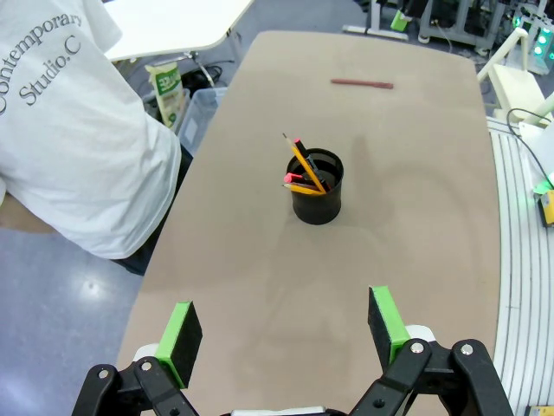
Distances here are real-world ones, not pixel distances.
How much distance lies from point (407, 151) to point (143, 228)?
1.890 ft

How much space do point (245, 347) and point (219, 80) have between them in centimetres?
208.5

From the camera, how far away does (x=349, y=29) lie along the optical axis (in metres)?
2.203

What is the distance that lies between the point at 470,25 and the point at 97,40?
2.511m

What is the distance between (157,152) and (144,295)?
31.1cm

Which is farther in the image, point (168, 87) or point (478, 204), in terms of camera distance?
point (168, 87)

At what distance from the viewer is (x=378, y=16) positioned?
1.966 m

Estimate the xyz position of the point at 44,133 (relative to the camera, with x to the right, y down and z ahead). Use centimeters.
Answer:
(-37.6, -12.8, 39.6)

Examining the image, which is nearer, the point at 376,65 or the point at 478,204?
the point at 478,204

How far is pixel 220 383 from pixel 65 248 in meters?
1.830

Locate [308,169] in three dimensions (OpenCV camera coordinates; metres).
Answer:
(0.044, -0.063, 0.443)

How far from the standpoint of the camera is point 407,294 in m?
0.448

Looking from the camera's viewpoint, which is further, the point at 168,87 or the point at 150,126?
the point at 168,87

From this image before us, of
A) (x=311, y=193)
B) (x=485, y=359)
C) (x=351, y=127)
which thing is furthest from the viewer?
(x=351, y=127)

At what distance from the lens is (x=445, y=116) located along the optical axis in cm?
58.5

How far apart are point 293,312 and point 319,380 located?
112mm

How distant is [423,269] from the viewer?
460 mm

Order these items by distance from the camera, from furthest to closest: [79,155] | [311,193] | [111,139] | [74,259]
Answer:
1. [74,259]
2. [111,139]
3. [79,155]
4. [311,193]

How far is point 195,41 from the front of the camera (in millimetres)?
825

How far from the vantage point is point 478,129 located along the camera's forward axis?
56.1 centimetres

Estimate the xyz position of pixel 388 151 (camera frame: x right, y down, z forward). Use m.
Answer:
(0.209, -0.118, 0.565)

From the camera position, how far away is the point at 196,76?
2178 mm

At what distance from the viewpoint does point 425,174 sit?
53.3 cm
